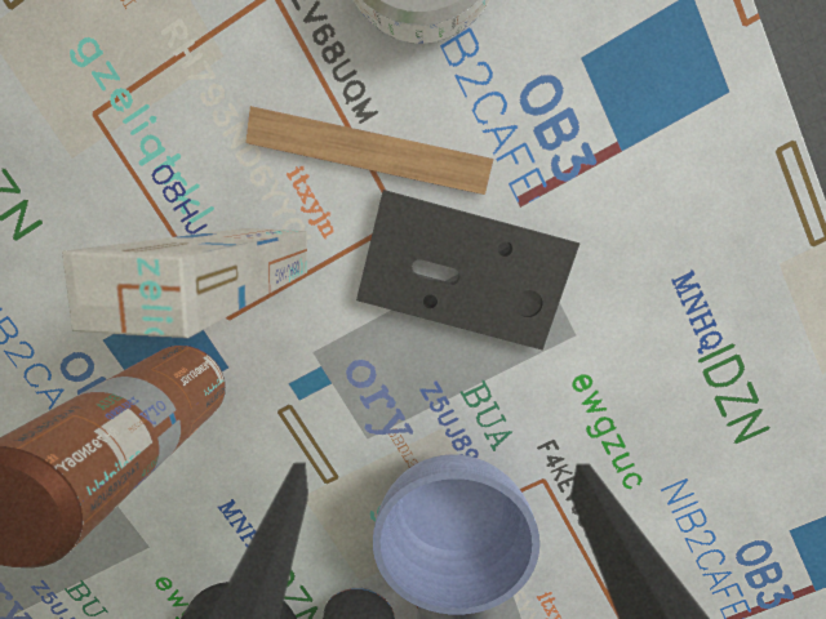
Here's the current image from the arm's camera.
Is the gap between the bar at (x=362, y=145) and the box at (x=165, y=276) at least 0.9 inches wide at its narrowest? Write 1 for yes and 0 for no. 1
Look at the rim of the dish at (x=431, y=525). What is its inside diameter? approx. 3.6 inches
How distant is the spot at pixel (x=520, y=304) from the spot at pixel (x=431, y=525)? approx. 6.5 inches
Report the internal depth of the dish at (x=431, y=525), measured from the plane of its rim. approx. 1.4 inches
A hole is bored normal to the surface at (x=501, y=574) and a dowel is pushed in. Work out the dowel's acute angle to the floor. approx. 9 degrees
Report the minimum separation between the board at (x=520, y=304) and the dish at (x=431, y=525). approx. 3.0 inches
